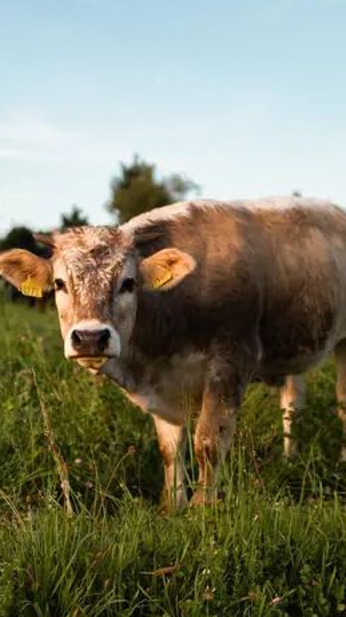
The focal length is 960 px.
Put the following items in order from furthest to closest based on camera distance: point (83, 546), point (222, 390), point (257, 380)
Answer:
1. point (257, 380)
2. point (222, 390)
3. point (83, 546)

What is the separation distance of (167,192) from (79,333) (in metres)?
46.2

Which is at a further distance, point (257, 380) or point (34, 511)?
point (257, 380)

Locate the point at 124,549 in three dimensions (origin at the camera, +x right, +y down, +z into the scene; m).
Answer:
(-0.23, 1.13, 4.59)

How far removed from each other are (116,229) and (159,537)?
1756mm

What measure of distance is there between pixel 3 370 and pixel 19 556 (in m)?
4.83

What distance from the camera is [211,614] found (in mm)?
4369

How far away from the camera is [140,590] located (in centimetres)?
443

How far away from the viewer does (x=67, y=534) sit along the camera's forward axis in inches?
179

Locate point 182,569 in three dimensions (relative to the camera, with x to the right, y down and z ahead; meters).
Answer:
(0.04, 1.22, 4.56)

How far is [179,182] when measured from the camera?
48887mm

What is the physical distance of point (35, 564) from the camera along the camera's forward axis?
4.37 m

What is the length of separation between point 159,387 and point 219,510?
1.21 meters

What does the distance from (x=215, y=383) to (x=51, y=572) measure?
75.6 inches

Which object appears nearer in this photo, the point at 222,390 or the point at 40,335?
the point at 222,390

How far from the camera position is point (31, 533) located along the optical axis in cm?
453

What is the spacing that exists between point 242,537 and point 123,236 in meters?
1.83

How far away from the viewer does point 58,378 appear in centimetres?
869

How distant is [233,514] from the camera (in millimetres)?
5088

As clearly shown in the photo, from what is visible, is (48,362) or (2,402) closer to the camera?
(2,402)

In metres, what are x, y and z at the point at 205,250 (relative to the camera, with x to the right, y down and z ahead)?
(0.20, -0.36, 6.08)

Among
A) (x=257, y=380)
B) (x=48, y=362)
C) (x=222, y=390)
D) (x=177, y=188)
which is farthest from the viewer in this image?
(x=177, y=188)

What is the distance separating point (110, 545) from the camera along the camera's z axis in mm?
4569
